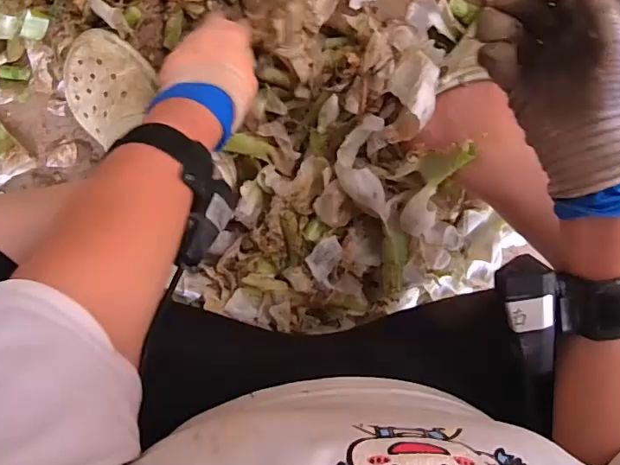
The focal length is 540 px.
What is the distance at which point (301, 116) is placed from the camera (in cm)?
50.9

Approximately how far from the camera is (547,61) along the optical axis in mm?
278

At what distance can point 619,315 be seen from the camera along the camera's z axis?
257 mm

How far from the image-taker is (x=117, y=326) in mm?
272

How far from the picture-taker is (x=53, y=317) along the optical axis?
22.4 cm

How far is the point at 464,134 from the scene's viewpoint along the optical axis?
1.477ft

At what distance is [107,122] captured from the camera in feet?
1.618

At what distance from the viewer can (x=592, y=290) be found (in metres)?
0.267
